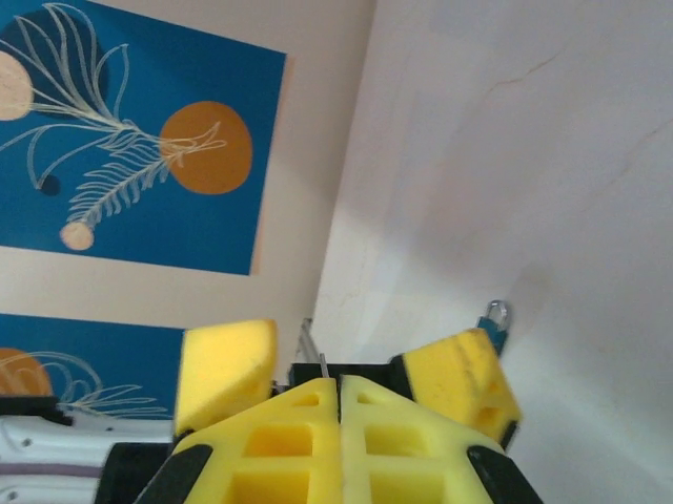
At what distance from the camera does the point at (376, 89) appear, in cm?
approximately 62.2 centimetres
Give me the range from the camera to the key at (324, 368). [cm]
approximately 20.3 centimetres
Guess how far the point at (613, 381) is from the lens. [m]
approximately 0.209 metres
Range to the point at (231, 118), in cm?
approximately 72.0 centimetres
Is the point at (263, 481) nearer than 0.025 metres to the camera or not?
no
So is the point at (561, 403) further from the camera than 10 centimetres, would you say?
yes
